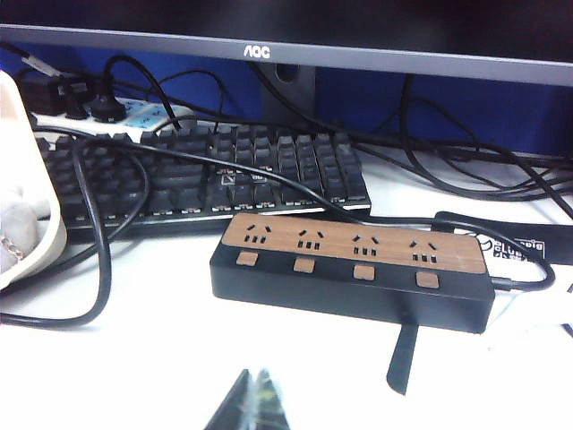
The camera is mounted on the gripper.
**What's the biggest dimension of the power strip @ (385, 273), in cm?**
19.7 centimeters

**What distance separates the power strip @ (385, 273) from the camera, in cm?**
28.9 centimeters

